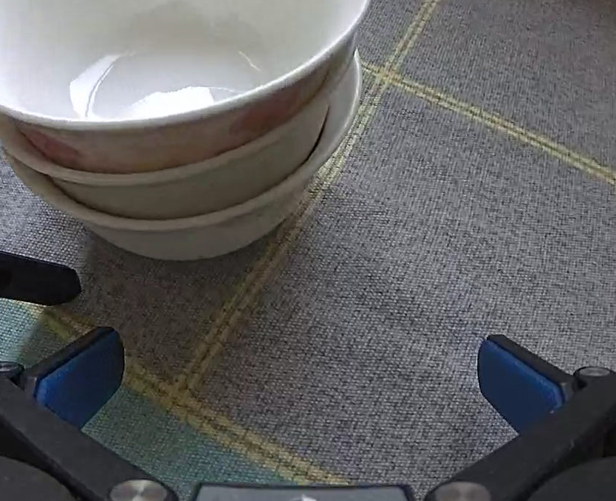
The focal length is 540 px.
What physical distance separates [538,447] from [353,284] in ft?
0.377

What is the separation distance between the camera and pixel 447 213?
0.640ft

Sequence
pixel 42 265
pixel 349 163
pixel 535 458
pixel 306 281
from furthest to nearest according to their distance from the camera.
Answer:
pixel 349 163, pixel 306 281, pixel 42 265, pixel 535 458

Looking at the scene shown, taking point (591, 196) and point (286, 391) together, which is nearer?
point (286, 391)

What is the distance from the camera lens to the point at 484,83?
228 mm

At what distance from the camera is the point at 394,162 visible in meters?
0.205

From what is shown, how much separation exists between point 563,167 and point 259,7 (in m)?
0.136

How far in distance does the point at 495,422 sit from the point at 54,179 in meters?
0.145

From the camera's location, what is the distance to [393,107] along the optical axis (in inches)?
8.59

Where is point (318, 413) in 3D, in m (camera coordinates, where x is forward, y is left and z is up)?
(0.161, -0.003, -0.049)

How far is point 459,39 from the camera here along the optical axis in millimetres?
241

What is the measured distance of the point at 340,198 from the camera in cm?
19.7

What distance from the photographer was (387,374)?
0.168 m

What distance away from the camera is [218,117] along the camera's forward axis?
10.1cm

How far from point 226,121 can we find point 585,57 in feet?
0.728

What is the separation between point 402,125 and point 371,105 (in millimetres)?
16

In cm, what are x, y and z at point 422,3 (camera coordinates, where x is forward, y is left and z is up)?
(25.3, -5.8, 12.4)

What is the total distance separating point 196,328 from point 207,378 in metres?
0.017

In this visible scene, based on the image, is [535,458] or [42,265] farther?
[42,265]

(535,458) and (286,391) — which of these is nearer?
(535,458)

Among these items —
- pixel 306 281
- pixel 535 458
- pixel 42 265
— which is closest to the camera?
pixel 535 458

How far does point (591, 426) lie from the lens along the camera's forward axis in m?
0.073

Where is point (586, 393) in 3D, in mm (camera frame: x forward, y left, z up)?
(85, -48, -26)
